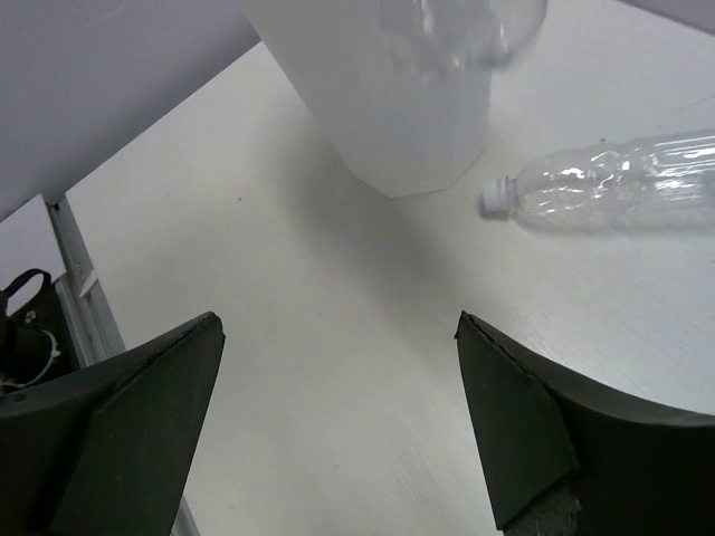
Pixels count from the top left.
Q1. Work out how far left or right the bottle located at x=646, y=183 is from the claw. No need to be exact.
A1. 11 inches to the right, roughly.

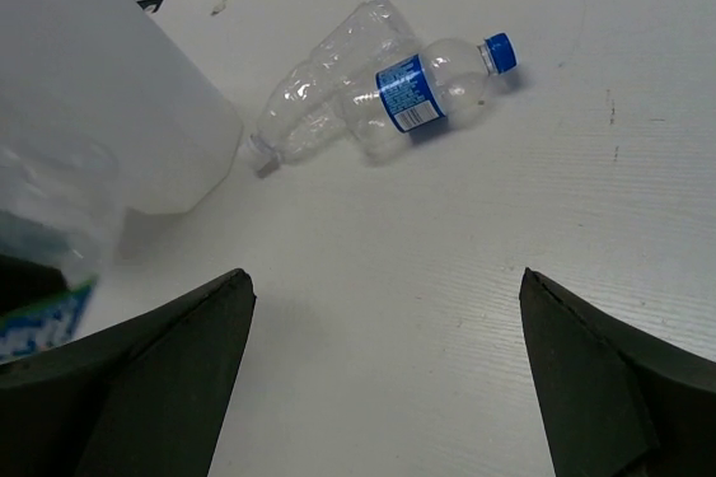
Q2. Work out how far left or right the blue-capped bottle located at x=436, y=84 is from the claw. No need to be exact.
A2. 1 inch to the right, roughly.

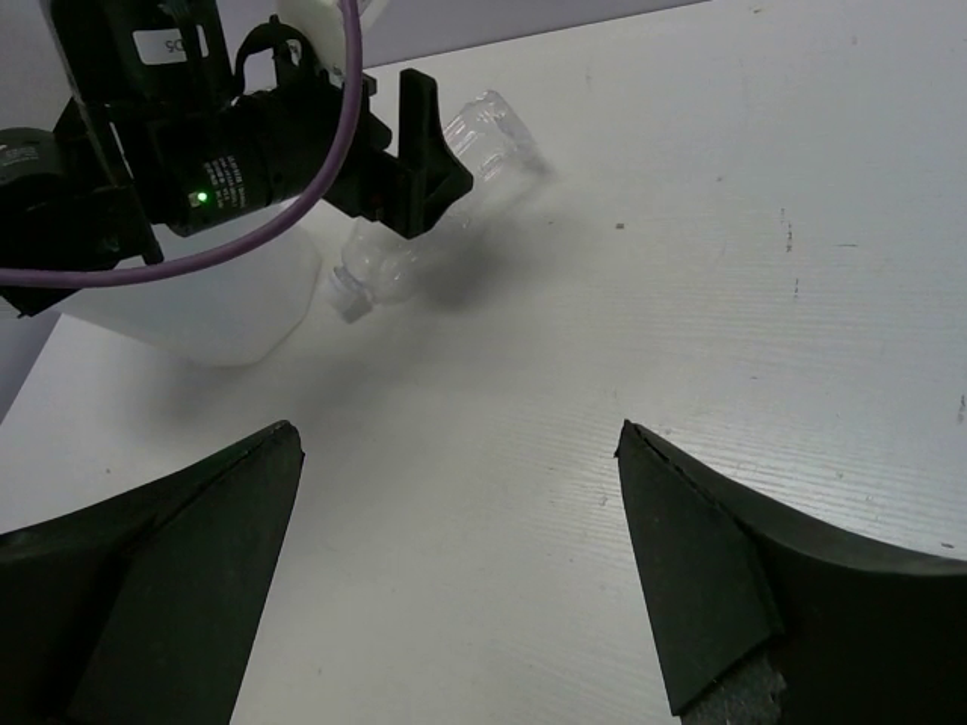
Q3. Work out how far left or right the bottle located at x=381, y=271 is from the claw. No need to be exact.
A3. 3 inches to the left, roughly.

